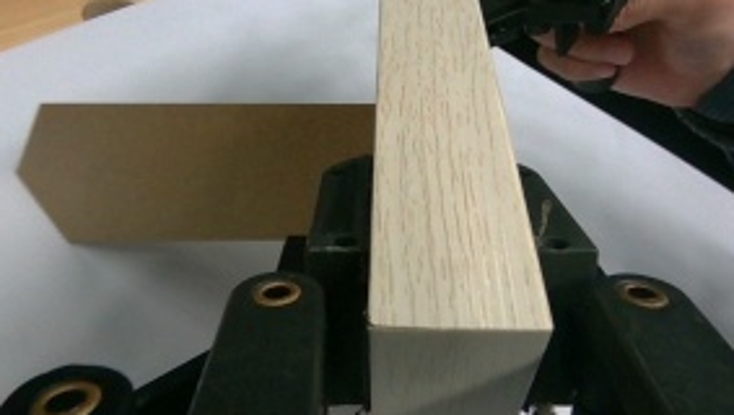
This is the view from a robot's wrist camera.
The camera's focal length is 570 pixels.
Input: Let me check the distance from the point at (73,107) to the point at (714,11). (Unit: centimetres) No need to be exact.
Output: 30 centimetres
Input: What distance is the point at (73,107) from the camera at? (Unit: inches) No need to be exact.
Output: 10 inches
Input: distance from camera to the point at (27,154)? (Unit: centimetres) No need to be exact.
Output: 25 centimetres
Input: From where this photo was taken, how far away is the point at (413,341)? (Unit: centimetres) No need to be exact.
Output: 7 centimetres
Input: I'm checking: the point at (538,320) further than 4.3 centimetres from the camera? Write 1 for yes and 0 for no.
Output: 1
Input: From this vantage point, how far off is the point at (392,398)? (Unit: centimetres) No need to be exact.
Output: 7 centimetres
